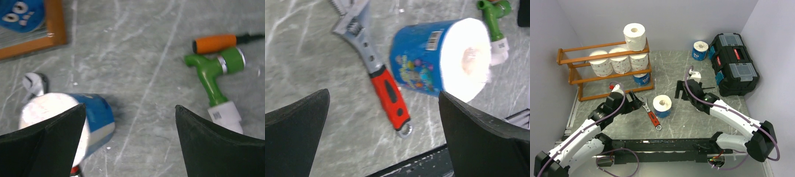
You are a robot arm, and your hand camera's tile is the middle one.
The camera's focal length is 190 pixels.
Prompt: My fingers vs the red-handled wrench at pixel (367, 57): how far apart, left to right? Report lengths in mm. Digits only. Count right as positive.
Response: -27

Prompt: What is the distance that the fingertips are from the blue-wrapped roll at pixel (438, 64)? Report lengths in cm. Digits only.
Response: 9.1

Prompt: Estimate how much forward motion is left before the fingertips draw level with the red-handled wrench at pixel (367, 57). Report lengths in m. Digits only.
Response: 0.098

